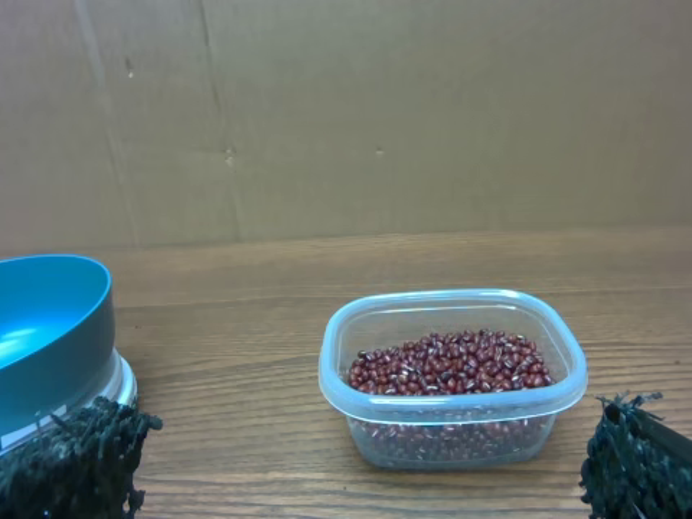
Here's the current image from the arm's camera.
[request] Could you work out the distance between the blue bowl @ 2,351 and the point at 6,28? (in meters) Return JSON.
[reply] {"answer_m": 0.392}
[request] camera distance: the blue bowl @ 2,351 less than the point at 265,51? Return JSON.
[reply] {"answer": true}
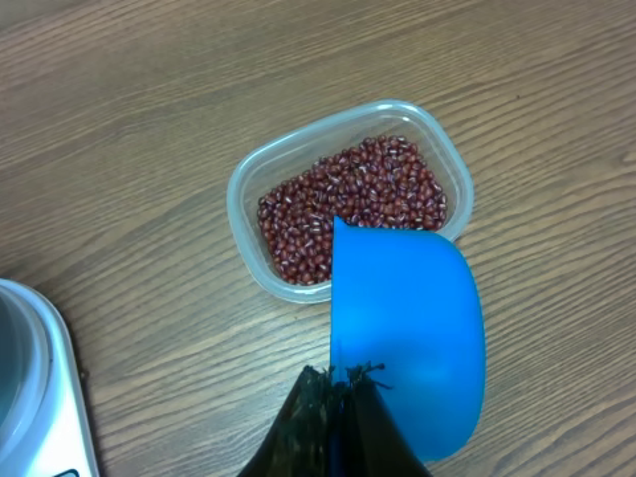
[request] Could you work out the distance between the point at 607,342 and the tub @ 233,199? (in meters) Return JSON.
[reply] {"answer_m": 0.297}
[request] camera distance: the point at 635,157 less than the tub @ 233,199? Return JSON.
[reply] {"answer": false}
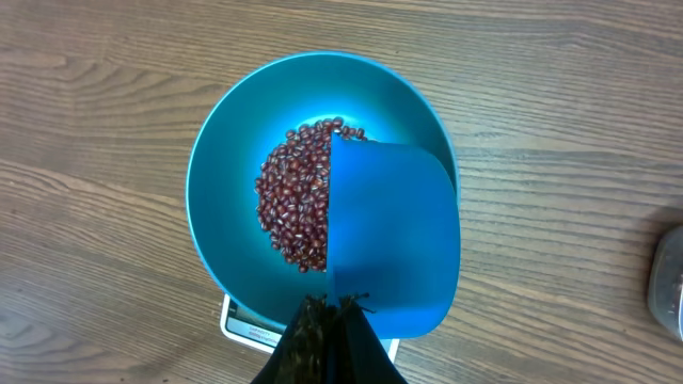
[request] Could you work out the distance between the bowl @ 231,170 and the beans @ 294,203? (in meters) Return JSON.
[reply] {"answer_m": 0.052}
